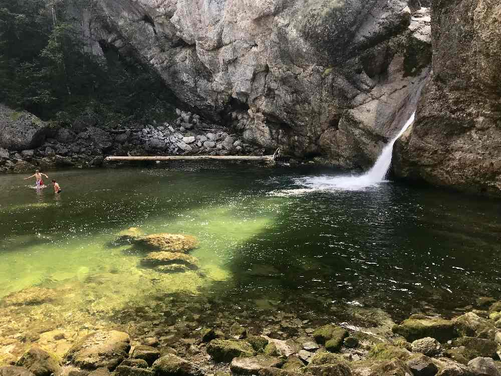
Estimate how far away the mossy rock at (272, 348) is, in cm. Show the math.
Opposite edges: (263, 351), (278, 351)
True size ~ 27.6 cm
Apparent size = 278 - 263 = 15 px
Focal length ~ 350 px
Depth = focal length * true size / apparent size = 350 * 27.6 / 15 = 644.0 cm
